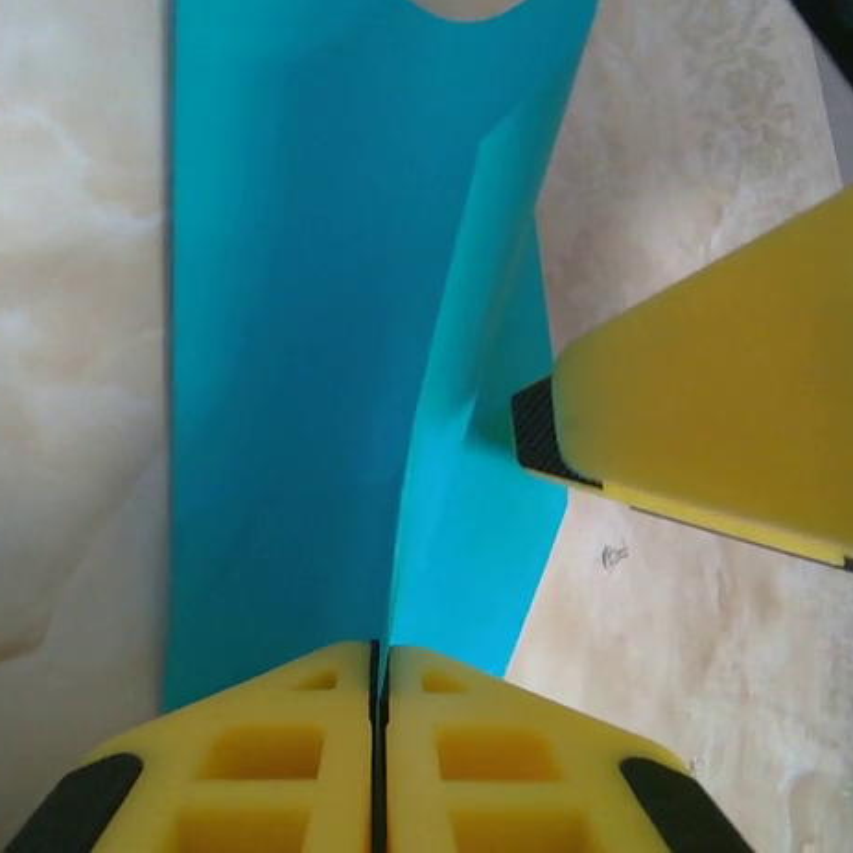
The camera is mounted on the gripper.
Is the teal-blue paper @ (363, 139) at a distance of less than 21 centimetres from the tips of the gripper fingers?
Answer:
Yep
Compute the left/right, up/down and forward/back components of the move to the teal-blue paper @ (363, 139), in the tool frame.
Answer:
0.3 centimetres to the left, 6.0 centimetres up, 6.8 centimetres forward
